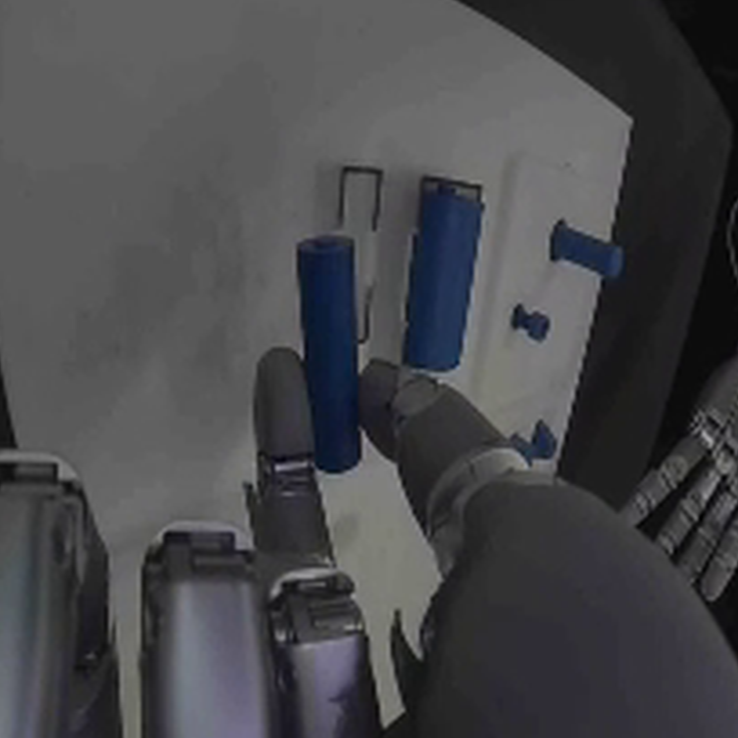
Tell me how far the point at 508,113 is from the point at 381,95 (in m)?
0.086

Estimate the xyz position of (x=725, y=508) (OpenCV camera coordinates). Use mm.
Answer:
(276, 74, 308)

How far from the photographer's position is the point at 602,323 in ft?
1.278

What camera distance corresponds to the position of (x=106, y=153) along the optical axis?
129 millimetres

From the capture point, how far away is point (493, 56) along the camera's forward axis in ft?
0.728

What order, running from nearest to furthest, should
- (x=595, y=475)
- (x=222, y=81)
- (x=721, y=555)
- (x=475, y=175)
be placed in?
(x=222, y=81), (x=475, y=175), (x=721, y=555), (x=595, y=475)

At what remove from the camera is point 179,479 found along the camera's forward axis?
17.0 cm

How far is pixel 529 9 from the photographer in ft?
0.759

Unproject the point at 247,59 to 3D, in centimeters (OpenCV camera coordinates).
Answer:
(-3.9, -8.2, 15.0)

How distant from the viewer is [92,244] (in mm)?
132

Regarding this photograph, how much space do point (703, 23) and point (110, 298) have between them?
1465 mm

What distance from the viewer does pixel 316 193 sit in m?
0.180

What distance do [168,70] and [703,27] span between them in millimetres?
1425

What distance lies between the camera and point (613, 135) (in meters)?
0.322

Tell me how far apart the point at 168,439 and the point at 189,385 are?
17 mm

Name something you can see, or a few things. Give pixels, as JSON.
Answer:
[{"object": "pin", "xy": [327, 352]}]

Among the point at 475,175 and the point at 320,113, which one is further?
the point at 475,175

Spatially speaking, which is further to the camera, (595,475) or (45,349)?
(595,475)
